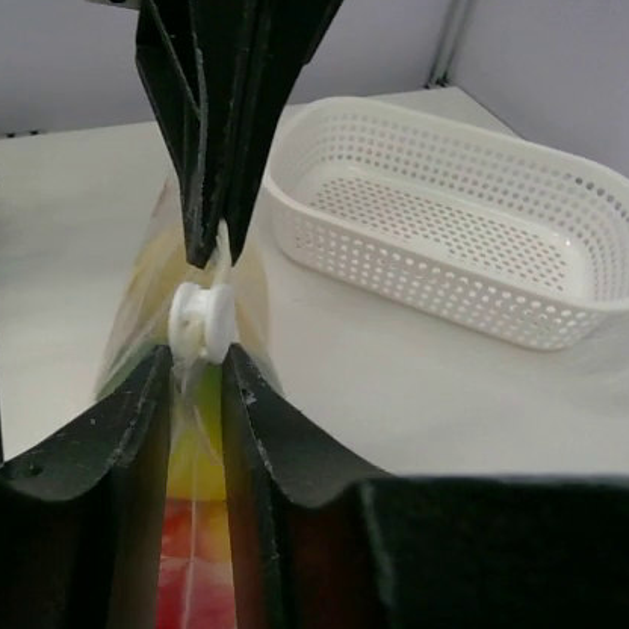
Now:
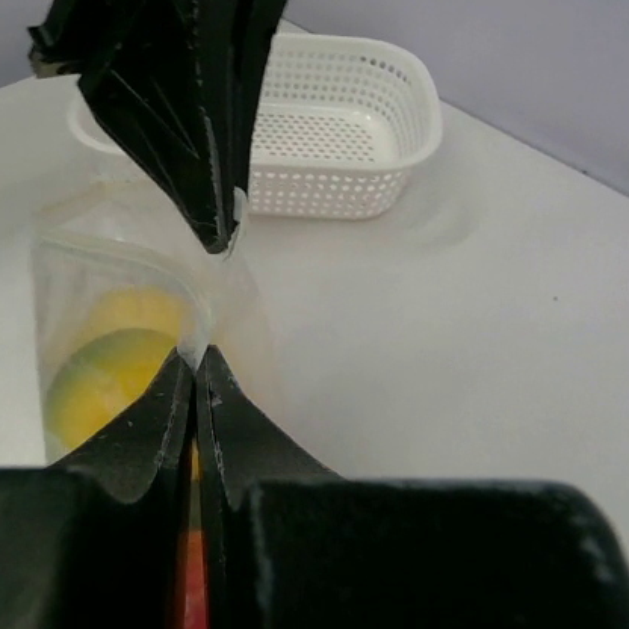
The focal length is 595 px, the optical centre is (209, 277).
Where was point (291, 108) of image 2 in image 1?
[482, 209]
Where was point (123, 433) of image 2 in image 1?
on the gripper
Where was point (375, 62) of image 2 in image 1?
[592, 187]
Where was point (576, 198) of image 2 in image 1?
out of view
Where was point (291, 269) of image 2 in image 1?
[442, 379]
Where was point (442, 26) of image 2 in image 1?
out of view
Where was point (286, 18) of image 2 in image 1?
[496, 116]
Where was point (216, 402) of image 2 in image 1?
on the gripper
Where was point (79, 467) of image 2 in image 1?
on the gripper
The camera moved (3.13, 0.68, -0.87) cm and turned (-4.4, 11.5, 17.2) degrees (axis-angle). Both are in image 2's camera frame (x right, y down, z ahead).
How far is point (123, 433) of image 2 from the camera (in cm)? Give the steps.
Same point in image 1: it moves with the camera, so can't triangulate
Depth ≈ 9.1 cm
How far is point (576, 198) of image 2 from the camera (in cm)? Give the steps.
Same point in image 1: out of view, so can't triangulate
Depth ≈ 60.6 cm
